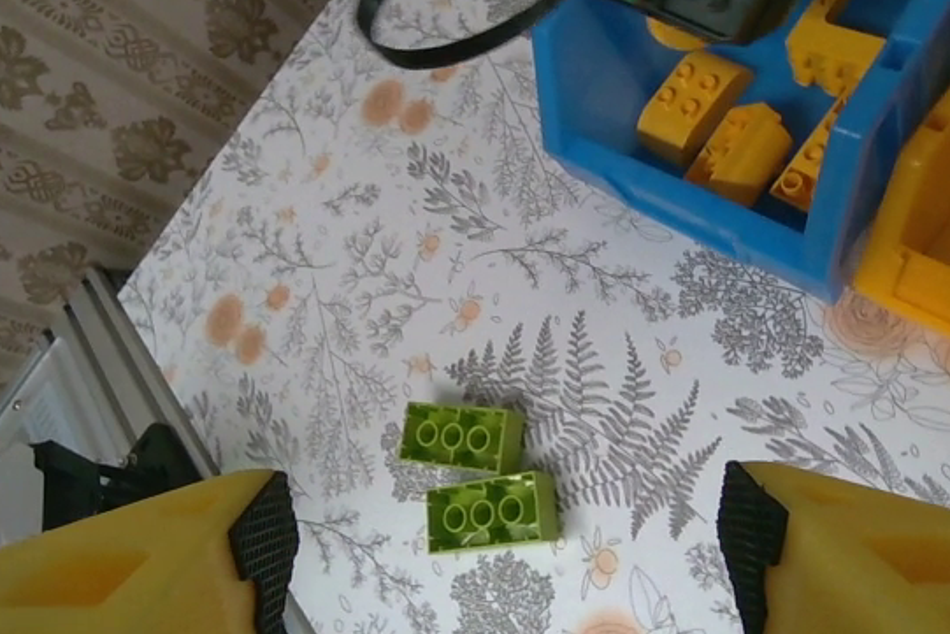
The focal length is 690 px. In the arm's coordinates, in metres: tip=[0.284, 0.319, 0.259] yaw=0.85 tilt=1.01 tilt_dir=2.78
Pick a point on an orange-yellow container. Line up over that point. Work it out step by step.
Orange-yellow container: pixel (943, 227)
Spot straight below the gripper: (792, 556)
Offset right in the image: about 0.088 m
Offset up in the image: about 0.124 m
Image right, in the arm's axes = (cos(yaw), sin(yaw)) = (cos(0.85), sin(0.85)) = (0.660, 0.751)
Image up, in the arm's axes = (-sin(yaw), cos(yaw)) = (-0.751, 0.660)
Move = offset right * image right + offset up * image up = 0.088 * (0.660, 0.751) + 0.124 * (-0.751, 0.660) = (-0.035, 0.148) m
Target = tip + move = (0.284, 0.319) + (-0.035, 0.148) = (0.249, 0.467) m
Length of the move = sqrt((-0.035)^2 + 0.148^2) = 0.152 m
Lined up before the move (within 0.02 m)? 0.152 >= 0.02, so no
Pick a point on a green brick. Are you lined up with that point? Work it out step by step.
Green brick: pixel (499, 510)
Spot straight below the gripper: (792, 556)
Offset right in the image: about -0.127 m
Offset up in the image: about 0.024 m
Image right, in the arm's axes = (cos(yaw), sin(yaw)) = (cos(0.85), sin(0.85)) = (0.660, 0.751)
Image up, in the arm's axes = (-sin(yaw), cos(yaw)) = (-0.751, 0.660)
Move = offset right * image right + offset up * image up = -0.127 * (0.660, 0.751) + 0.024 * (-0.751, 0.660) = (-0.102, -0.080) m
Target = tip + move = (0.284, 0.319) + (-0.102, -0.080) = (0.182, 0.239) m
Length of the move = sqrt((-0.102)^2 + (-0.080)^2) = 0.130 m
Lined up (within 0.02 m)? 0.130 >= 0.02, so no
